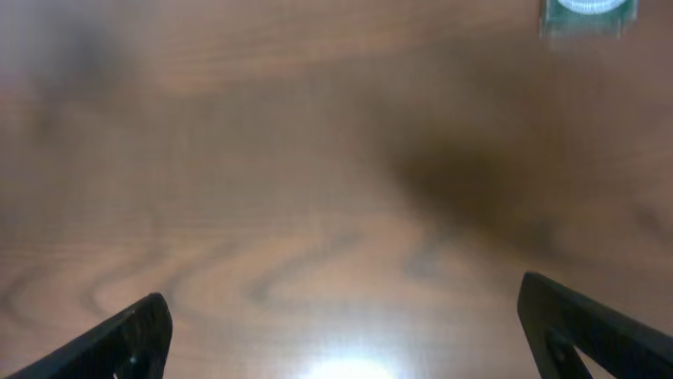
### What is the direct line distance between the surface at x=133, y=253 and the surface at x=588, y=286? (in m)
It comes to 0.405 metres.

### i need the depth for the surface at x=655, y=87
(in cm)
About 27.0 centimetres.

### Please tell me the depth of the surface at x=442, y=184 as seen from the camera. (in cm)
Approximately 29.1 centimetres.

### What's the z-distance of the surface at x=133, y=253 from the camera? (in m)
It's 0.349 metres away.

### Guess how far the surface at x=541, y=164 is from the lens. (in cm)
The surface at x=541, y=164 sits about 27.6 centimetres away.

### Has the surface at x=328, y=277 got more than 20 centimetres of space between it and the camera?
Yes

